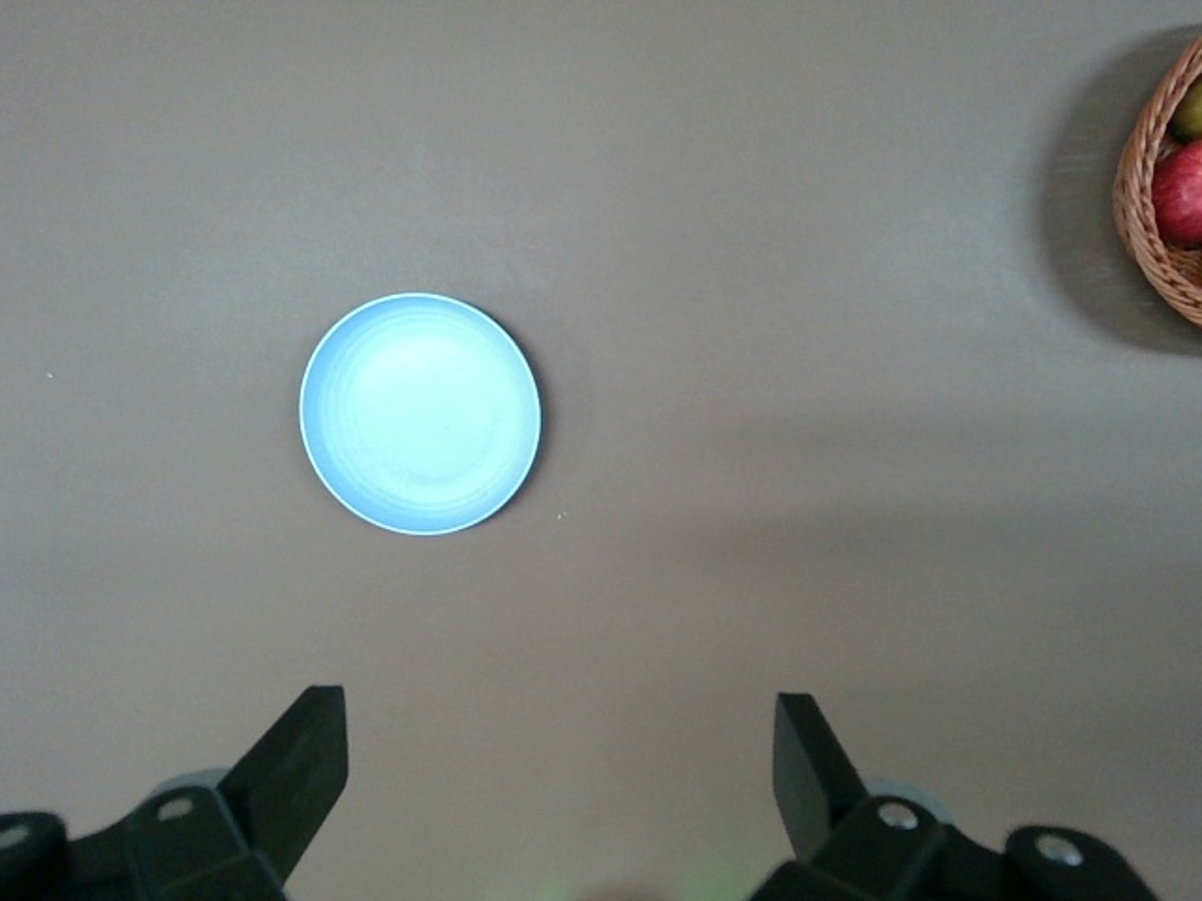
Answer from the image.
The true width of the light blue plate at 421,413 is 19.8 centimeters.
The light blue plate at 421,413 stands 1.9 centimeters high.
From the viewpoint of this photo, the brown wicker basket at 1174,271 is 52.6 centimeters away.
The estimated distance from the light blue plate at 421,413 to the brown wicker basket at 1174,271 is 58.6 centimeters.
